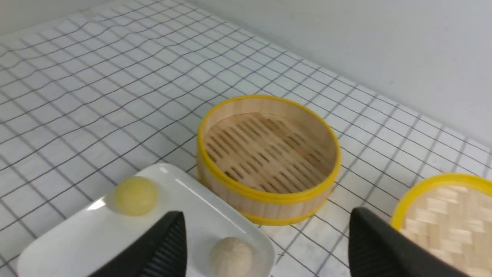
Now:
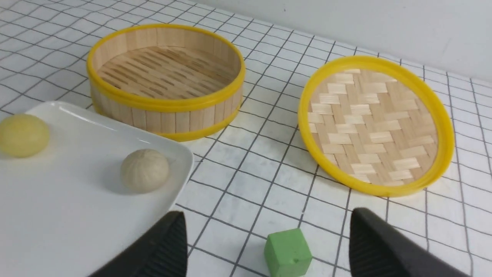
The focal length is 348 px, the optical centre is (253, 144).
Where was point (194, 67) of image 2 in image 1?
[292, 143]
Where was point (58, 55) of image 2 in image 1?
[174, 105]
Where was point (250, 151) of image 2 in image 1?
[332, 254]
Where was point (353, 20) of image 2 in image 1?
[468, 110]
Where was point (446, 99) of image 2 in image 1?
out of view
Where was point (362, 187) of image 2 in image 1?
out of view
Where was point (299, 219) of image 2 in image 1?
out of view
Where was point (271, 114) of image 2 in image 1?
hidden
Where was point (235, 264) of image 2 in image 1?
out of view
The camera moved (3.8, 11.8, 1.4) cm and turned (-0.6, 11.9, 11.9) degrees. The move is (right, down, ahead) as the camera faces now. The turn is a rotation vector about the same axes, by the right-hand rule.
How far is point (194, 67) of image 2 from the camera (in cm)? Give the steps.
Match in image 1: (292, 143)
Lens distortion: small
With the camera's turn undone = (292, 143) rotated by (0.6, -11.9, -11.9) degrees = (219, 139)
Shift in y = 139 - 67 = 72 px
Pixels from centre = 139 - 144 = -5 px
Depth = (focal length · move down - pixels from centre · move ahead) / shift = (348 · 11.8 - (-5) · 1.4) / 72 = (4106.4 - (-7)) / 72 = 4113.4 / 72 = 57.1 cm
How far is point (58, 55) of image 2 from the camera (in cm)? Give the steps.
Match in image 1: (174, 105)
Lens distortion: small
With the camera's turn undone = (174, 105) rotated by (0.6, -11.9, -11.9) degrees = (86, 125)
Shift in y = 125 - 55 = 70 px
Pixels from centre = 125 - 144 = -19 px
Depth = (focal length · move down - pixels from centre · move ahead) / shift = (348 · 11.8 - (-19) · 1.4) / 70 = (4106.4 - (-26.6)) / 70 = 4133 / 70 = 59.0 cm
